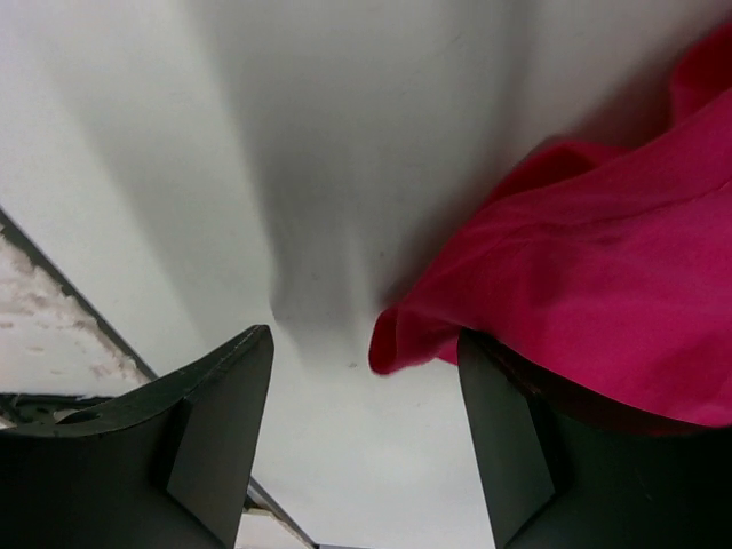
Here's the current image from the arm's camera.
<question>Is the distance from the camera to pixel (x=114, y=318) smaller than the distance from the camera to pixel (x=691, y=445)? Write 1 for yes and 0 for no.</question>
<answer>0</answer>
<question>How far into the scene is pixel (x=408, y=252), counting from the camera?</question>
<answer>0.127 meters</answer>
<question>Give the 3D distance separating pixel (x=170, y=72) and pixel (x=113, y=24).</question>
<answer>0.013 meters</answer>
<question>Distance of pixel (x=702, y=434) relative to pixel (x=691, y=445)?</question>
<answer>0.003 meters</answer>
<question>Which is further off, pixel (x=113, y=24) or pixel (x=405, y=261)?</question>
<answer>Pixel (x=405, y=261)</answer>
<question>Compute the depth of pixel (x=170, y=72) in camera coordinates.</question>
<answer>0.093 meters</answer>
